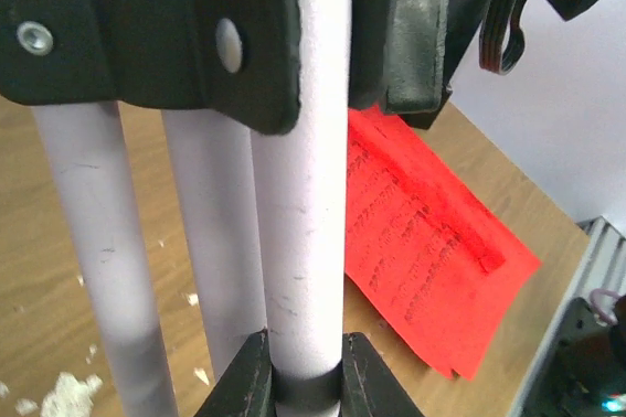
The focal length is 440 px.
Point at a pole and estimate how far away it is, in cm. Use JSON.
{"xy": [299, 166], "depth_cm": 5.8}
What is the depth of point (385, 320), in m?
0.371
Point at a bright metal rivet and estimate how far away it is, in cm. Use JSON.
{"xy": [34, 36], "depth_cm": 6.0}
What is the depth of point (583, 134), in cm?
63.2
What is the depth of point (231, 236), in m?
0.087
